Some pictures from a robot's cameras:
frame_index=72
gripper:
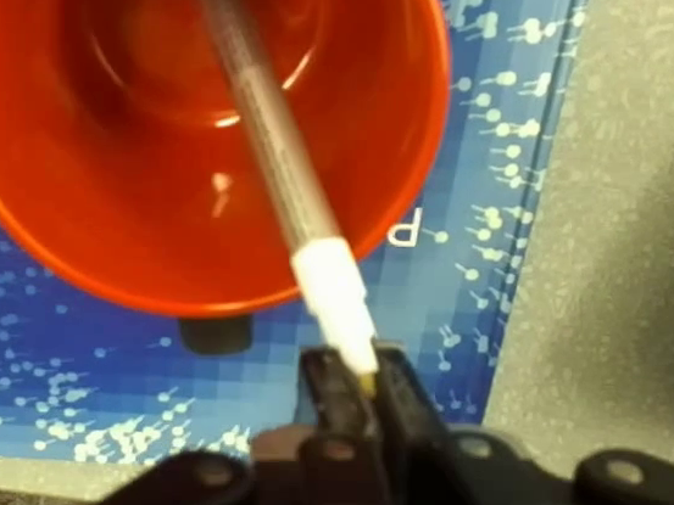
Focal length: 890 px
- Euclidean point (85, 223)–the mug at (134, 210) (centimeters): 1.8
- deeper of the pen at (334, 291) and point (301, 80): point (301, 80)
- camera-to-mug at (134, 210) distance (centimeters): 20.5
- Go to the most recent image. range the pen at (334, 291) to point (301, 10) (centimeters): 8.8
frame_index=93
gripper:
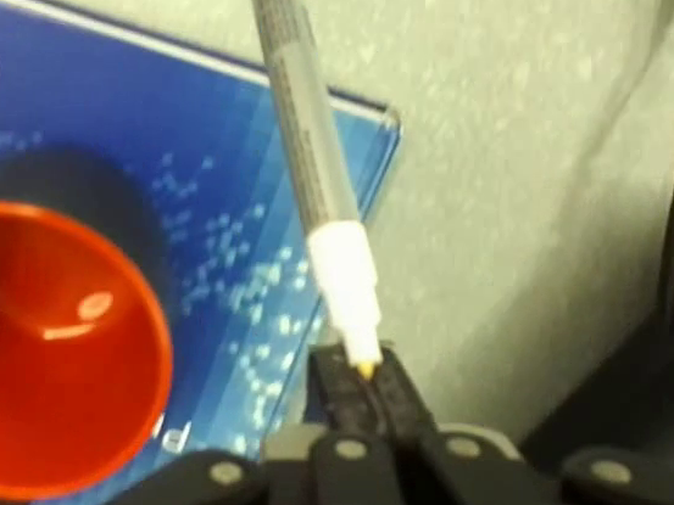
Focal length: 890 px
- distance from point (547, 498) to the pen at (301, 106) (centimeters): 8.4
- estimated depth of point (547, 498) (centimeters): 12.5
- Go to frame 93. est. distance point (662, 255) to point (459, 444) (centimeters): 22.8
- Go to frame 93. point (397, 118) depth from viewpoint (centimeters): 33.9
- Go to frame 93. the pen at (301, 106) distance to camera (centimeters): 17.2
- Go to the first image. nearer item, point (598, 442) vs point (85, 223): point (85, 223)
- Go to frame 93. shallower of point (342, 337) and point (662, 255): point (342, 337)
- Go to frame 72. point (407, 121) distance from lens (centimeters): 17.2
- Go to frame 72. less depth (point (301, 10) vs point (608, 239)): point (301, 10)
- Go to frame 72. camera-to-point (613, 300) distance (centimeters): 33.1
